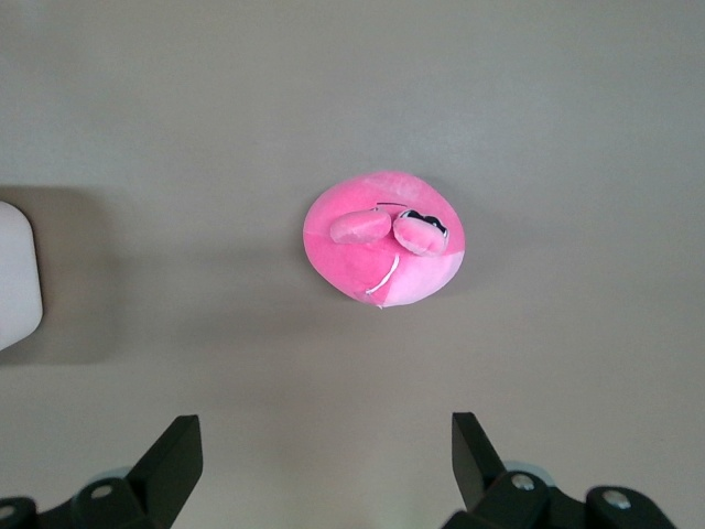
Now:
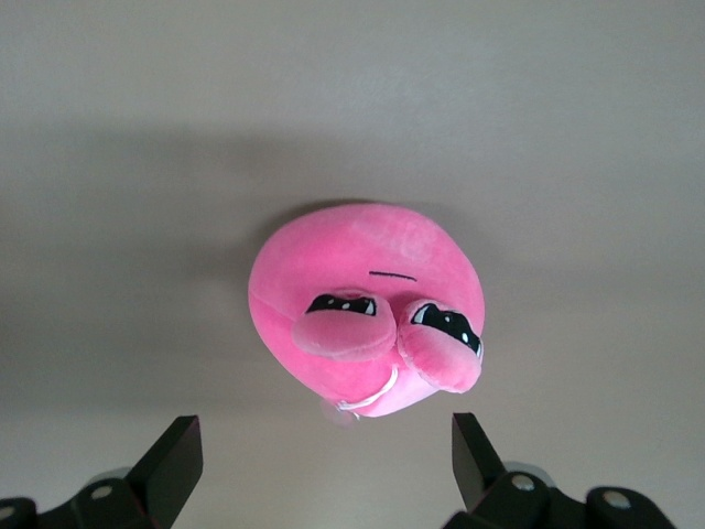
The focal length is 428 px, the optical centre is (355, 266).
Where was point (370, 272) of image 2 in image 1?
[377, 203]
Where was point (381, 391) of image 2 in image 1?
[390, 272]
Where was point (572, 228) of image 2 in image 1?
[527, 181]
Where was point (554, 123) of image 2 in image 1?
[499, 110]
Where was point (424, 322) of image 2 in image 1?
[408, 216]
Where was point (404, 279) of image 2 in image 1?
[399, 205]
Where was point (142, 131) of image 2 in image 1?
[231, 149]
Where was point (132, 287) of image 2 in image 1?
[226, 254]
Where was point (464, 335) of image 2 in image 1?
[434, 223]
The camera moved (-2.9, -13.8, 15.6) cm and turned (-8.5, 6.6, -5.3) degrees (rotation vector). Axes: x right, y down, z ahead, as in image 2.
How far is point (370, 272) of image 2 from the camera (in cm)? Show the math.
Match in image 1: (377, 203)
Lens distortion: small
With the camera's turn undone = (377, 203) rotated by (8.5, -6.6, 5.3) degrees = (336, 136)
Disparity in y = 136 - 272 = -136 px
Pixels from centre = 136 - 266 = -130 px
Depth = (focal length · move down - pixels from centre · move ahead) / disparity = (428 · (-13.8) - (-130) · 15.6) / (-136) = (-5906.4 - (-2028)) / (-136) = -3878.4 / (-136) = 28.5 cm
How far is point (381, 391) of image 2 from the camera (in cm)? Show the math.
Match in image 1: (390, 272)
Lens distortion: small
With the camera's turn undone = (390, 272) rotated by (8.5, -6.6, 5.3) degrees = (343, 209)
Disparity in y = 209 - 391 = -182 px
Pixels from centre = 209 - 266 = -57 px
Depth = (focal length · move down - pixels from centre · move ahead) / disparity = (428 · (-13.8) - (-57) · 15.6) / (-182) = (-5906.4 - (-889.2)) / (-182) = -5017.2 / (-182) = 27.6 cm
